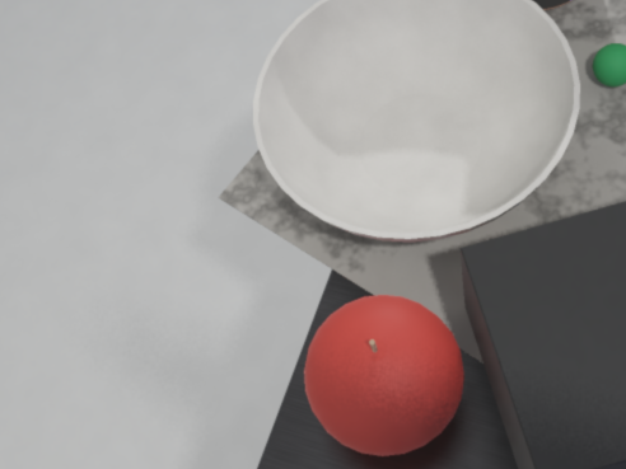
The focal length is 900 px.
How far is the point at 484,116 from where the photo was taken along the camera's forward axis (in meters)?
0.526

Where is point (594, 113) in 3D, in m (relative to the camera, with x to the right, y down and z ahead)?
(0.164, -0.070, 0.519)

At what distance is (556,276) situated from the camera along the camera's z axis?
0.399m

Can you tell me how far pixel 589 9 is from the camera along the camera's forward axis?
1.812 feet

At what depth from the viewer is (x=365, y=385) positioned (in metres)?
0.400

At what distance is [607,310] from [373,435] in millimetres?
117

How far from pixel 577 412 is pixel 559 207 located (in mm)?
156

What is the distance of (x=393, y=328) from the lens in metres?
0.409

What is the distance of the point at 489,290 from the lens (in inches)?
15.82

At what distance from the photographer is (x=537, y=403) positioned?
37.5 centimetres

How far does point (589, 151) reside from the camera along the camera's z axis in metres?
0.508

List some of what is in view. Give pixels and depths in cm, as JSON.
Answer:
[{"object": "bowl", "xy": [416, 104], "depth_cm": 53.9}, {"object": "ball", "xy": [615, 65], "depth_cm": 50.5}]

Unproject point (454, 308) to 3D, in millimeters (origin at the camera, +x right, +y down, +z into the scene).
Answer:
(76, 40, 481)
